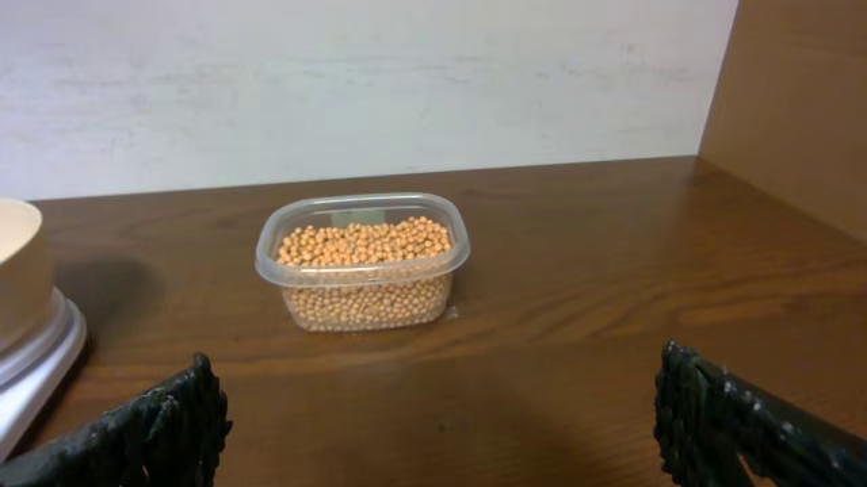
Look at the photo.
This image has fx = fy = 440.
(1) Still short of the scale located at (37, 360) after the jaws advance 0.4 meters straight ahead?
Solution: no
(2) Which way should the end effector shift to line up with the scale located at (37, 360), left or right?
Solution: left
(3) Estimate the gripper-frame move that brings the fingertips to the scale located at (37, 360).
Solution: left by 0.261 meters, down by 0.121 meters, forward by 0.156 meters
